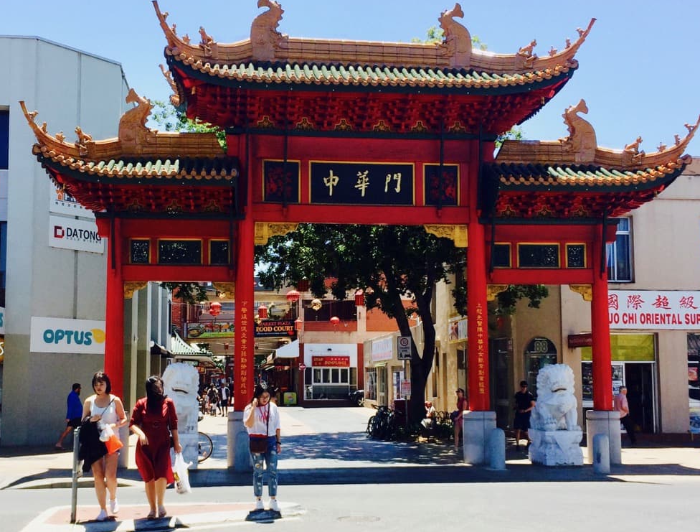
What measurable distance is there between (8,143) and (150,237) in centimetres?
844

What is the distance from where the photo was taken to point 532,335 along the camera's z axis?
25.0 m

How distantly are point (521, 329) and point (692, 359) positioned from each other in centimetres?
513

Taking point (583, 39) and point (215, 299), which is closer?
point (583, 39)

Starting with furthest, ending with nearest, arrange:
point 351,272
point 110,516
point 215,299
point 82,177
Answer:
point 215,299 → point 351,272 → point 82,177 → point 110,516

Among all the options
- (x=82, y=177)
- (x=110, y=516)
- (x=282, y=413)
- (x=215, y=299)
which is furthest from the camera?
(x=215, y=299)

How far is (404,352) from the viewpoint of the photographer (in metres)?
23.9

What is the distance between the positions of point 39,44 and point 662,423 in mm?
20975

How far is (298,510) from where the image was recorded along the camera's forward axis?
11397 mm

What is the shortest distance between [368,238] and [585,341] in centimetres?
677

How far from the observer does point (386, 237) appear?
2342cm

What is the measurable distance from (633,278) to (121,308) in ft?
50.3

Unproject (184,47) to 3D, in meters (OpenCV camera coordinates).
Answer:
(-3.36, -4.42, 16.87)

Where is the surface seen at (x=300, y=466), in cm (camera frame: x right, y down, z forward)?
(-106, 427, 1763)

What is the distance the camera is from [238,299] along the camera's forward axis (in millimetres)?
17226

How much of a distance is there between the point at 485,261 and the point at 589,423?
4180 millimetres

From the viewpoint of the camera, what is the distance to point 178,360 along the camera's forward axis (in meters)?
42.3

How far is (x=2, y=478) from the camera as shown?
15383 millimetres

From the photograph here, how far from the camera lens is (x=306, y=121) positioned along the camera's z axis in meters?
17.7

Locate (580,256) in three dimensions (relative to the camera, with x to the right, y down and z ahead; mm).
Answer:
(5185, -209, 18601)

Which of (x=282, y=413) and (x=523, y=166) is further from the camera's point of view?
(x=282, y=413)

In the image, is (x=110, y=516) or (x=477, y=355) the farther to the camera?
(x=477, y=355)

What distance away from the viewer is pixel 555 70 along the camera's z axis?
1745 cm
